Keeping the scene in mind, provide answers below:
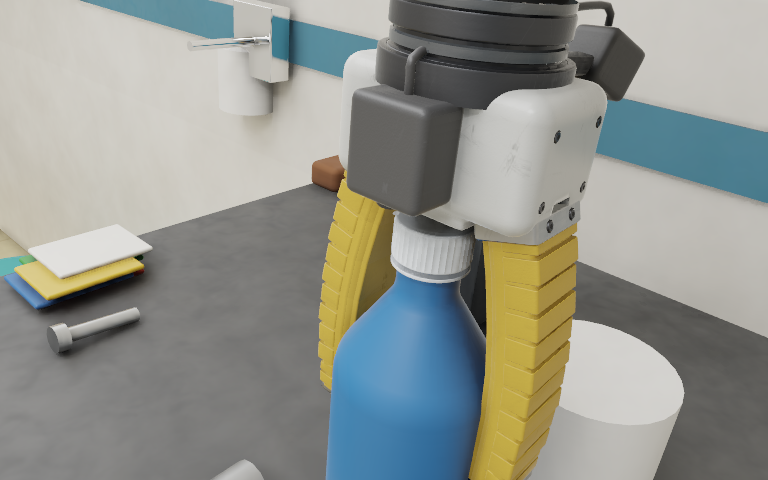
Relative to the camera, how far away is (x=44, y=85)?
178.8 cm

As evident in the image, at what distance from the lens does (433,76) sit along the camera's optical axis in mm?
196

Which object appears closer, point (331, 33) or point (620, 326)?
point (620, 326)

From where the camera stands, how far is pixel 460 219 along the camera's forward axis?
0.221m

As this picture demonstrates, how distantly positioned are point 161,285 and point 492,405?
0.438 meters

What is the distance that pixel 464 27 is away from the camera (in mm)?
190

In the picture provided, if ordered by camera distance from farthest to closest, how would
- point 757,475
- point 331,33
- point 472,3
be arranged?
point 331,33 > point 757,475 > point 472,3

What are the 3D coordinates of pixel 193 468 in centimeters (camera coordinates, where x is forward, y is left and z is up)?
(40.9, 12.3, -14.8)

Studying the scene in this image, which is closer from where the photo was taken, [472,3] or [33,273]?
[472,3]

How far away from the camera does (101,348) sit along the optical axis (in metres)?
0.509

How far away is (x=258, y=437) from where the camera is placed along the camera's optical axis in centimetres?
43.8

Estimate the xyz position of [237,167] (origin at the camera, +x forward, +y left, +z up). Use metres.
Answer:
(1.284, 0.298, 0.147)

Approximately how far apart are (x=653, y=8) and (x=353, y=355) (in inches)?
23.92

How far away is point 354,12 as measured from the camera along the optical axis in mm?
966

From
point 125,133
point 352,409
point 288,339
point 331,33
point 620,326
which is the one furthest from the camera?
point 125,133

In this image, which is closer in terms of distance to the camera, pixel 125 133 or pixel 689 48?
pixel 689 48

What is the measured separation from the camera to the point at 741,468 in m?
0.453

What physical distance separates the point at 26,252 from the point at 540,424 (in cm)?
245.2

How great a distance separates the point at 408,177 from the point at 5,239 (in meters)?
2.592

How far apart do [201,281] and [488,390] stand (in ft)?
1.402

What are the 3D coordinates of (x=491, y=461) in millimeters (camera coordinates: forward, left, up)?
(253, -43, -89)

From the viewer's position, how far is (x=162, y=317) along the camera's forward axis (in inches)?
21.84

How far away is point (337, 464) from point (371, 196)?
0.130 meters
